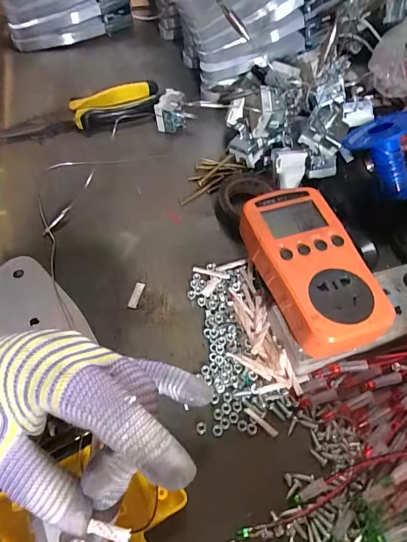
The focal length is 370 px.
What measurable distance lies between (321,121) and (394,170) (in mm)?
81

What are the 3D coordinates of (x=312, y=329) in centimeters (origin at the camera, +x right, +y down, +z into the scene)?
(6.8, 3.6, 23.1)

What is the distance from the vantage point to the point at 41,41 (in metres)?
0.483

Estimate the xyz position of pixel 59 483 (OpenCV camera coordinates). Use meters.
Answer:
(-0.068, 0.101, 0.174)

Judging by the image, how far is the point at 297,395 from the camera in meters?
0.267

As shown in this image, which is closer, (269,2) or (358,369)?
(358,369)

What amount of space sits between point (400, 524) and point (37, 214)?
35.8 cm

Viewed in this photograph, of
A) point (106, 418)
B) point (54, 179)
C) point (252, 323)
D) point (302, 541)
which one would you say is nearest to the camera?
point (106, 418)

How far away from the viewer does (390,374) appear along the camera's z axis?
0.844 ft

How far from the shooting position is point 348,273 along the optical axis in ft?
0.832

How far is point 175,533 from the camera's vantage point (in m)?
0.226

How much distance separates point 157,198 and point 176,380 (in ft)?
0.675

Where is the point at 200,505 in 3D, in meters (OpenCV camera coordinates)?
(-0.002, 0.149, 0.235)

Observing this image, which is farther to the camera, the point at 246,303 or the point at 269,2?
the point at 269,2

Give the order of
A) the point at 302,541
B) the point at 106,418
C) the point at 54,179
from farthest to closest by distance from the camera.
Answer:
the point at 54,179, the point at 302,541, the point at 106,418

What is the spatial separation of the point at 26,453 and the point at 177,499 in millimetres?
93

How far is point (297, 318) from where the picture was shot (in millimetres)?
244

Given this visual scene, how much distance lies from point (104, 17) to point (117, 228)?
1.121ft

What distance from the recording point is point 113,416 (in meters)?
0.150

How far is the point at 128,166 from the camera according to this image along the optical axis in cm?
38.0

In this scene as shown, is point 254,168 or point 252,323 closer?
point 252,323

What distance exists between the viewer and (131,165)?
381 mm

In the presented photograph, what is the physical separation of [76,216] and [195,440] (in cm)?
21.9
